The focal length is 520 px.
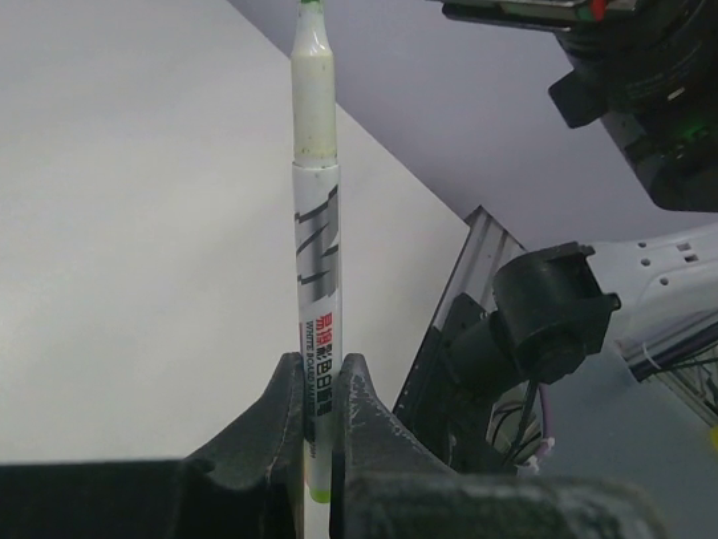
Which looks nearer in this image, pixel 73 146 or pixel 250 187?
pixel 73 146

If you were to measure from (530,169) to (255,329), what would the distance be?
435 mm

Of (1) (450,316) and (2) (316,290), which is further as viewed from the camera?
(1) (450,316)

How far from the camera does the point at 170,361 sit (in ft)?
1.04

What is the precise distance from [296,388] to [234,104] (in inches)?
17.93

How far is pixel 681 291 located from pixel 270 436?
1.198 ft

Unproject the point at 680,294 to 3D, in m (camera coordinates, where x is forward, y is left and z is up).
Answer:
(0.362, -0.227, -0.017)

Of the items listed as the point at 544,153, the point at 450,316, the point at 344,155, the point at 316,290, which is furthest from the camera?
the point at 544,153

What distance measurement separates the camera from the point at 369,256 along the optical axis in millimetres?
503

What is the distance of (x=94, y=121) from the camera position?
39.2 centimetres

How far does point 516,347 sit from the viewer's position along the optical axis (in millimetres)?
377

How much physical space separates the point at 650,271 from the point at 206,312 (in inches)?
12.44

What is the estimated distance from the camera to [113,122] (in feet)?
1.32

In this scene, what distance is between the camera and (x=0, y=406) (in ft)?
0.82

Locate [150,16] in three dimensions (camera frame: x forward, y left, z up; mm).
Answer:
(516, 209, 253)

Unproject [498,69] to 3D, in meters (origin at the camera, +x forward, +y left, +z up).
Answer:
(0.605, -0.163, 0.233)

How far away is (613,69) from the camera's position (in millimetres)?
206

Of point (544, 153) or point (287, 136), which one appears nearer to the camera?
point (287, 136)

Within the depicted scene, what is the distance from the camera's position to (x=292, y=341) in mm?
385

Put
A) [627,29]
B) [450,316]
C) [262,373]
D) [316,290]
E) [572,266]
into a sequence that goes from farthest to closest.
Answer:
1. [450,316]
2. [572,266]
3. [262,373]
4. [627,29]
5. [316,290]

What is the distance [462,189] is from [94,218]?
47.6 cm

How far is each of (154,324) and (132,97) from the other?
8.58 inches

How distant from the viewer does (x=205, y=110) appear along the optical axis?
1.577 ft
